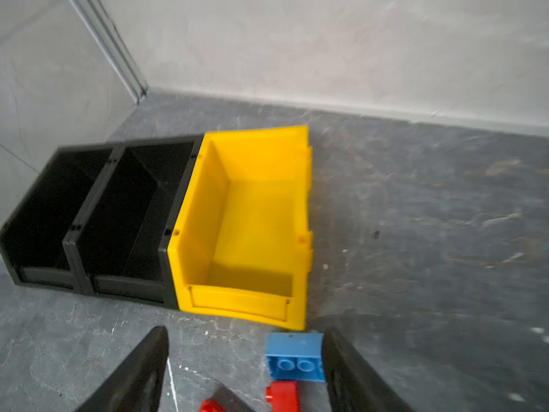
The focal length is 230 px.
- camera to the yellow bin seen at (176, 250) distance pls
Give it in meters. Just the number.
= 0.201
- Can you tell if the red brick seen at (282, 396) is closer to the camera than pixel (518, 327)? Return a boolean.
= True
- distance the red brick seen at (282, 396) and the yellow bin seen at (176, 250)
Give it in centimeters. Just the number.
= 14.0
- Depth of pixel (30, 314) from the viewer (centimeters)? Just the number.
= 26.8
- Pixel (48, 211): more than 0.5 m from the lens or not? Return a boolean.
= False
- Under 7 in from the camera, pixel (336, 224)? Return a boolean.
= False
